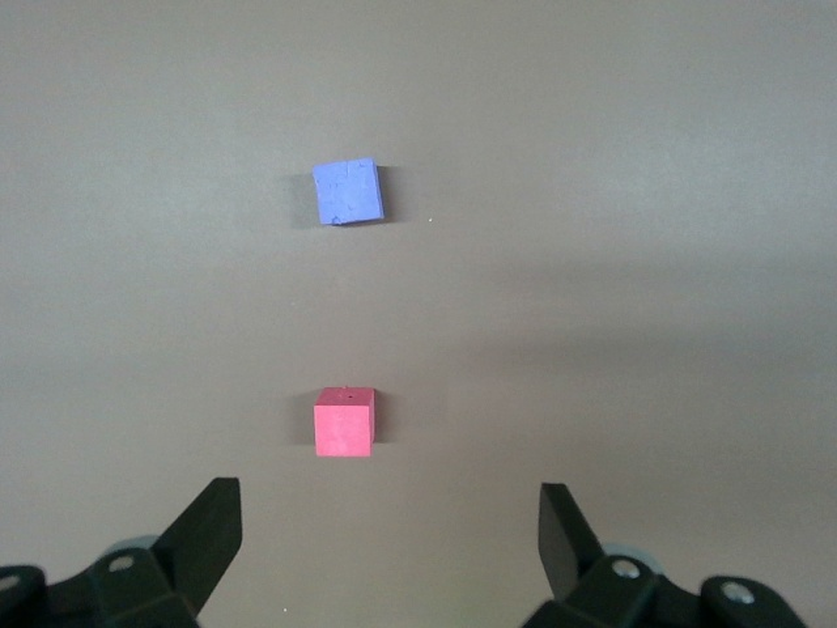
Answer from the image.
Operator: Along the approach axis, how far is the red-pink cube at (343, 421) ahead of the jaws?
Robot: It's 38.1 cm.
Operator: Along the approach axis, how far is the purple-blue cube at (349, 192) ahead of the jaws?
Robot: It's 35.4 cm.
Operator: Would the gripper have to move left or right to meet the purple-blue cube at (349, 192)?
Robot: Left for the purple-blue cube at (349, 192).
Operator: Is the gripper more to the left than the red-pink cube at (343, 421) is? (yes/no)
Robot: No
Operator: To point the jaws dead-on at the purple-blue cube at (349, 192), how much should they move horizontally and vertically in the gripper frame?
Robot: Shift 6.3 cm left and 15.7 cm up.
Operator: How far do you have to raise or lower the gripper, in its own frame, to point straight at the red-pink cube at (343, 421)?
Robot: Go 8.3 cm down.
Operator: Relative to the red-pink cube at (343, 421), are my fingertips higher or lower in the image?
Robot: The fingertips are lower in the image.
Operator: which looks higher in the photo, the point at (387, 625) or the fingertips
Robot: The fingertips are higher in the photo.
